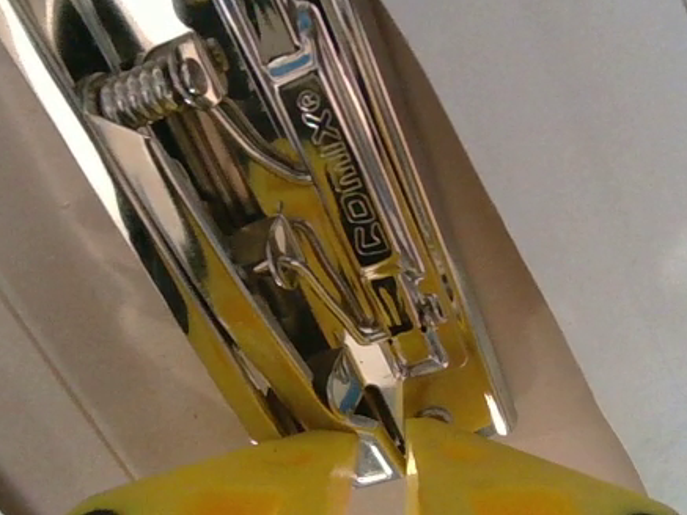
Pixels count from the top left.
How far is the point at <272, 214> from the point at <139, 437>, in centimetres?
around 4.0 cm
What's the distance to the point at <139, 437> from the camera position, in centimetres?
around 9.1 cm
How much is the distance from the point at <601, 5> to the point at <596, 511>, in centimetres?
around 5.6 cm
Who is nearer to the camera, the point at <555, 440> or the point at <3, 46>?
the point at <3, 46>
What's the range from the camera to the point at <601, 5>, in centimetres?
around 6.9 cm
